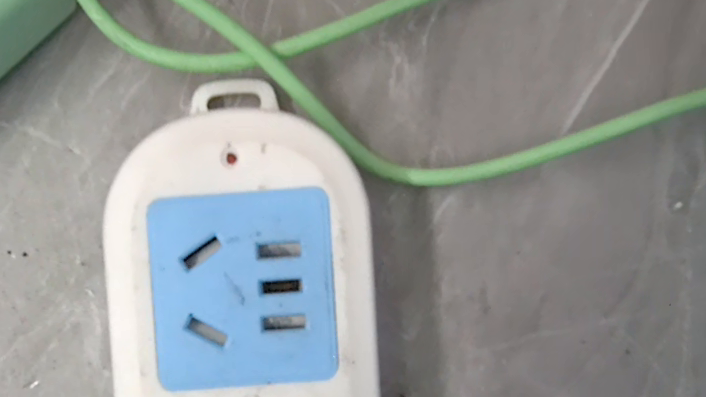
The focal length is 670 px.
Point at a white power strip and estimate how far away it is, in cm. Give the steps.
Pixel: (234, 210)
Opposite edges: (111, 347), (375, 332)
Span in pixels = sqrt((375 - 111)^2 + (347 - 332)^2) = 264 px
Actual span: about 5.0 cm
Distance = focal length * actual span / span in pixels = 670 * 5.0 / 264 = 12.7 cm
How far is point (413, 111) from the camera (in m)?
0.15
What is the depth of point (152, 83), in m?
0.15
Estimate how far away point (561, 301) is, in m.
0.15
